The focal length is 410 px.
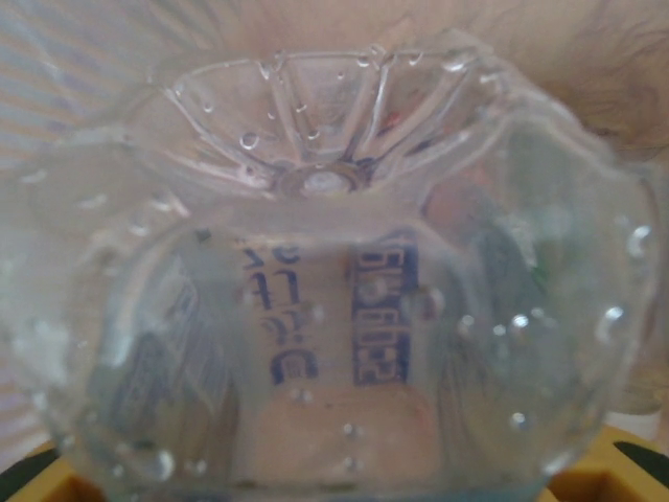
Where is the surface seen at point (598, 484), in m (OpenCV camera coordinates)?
(0.038, 0.034, 0.058)

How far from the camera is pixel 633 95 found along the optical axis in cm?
21.5

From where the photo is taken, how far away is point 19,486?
0.181ft

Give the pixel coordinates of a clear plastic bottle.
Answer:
[335, 261]

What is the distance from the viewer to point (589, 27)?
0.536 feet

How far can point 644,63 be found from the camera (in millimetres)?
187

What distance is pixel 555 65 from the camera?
0.629 ft

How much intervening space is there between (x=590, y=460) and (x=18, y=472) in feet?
0.27

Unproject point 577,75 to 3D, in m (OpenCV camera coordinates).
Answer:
(0.123, -0.086, 0.201)

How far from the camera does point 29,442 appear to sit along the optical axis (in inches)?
9.73

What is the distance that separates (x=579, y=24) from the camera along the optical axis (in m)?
0.16

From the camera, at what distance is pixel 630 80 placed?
20.1cm
